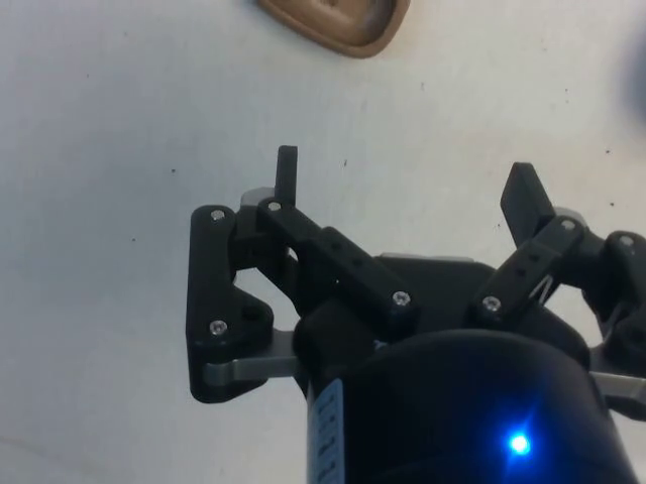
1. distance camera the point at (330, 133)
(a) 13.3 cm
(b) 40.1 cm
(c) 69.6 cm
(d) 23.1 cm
b
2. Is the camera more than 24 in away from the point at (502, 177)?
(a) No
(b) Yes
a
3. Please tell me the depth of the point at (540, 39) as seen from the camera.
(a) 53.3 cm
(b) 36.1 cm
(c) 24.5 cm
b
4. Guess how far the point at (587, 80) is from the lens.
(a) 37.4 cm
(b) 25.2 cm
a
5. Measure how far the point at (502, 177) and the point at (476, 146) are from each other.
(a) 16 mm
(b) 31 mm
b
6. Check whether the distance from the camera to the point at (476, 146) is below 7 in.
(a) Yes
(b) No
b
